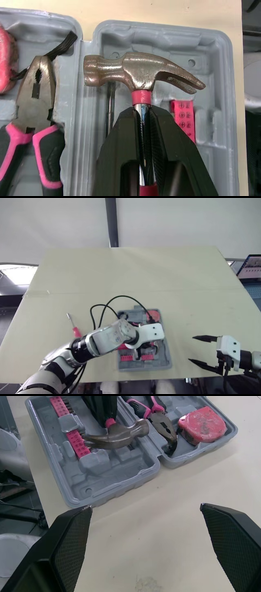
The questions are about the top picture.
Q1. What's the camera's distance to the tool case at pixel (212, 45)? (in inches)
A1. around 5.5 inches

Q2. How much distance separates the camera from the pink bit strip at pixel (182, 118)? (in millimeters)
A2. around 128 millimeters

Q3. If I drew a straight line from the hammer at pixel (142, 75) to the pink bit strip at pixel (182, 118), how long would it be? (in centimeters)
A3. around 5.6 centimeters

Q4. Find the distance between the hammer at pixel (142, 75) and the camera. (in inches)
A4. around 3.8 inches

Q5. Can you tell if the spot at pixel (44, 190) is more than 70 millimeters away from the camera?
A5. yep

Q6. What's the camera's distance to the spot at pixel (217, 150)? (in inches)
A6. around 5.1 inches

